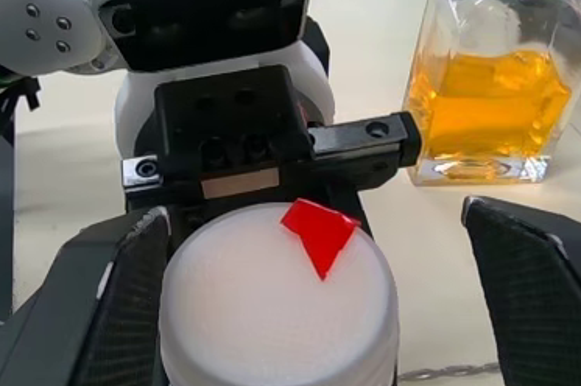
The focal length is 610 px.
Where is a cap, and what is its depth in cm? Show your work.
Location: (279, 355)
Edge pixels: (161, 334), (397, 334)
Size in pixels = 397 - 161 = 236 px
Real size ~ 3.7 cm
Distance = focal length * real size / size in pixels = 610 * 3.7 / 236 = 9.6 cm
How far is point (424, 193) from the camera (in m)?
0.391
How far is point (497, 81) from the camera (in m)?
0.350
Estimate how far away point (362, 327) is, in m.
0.091
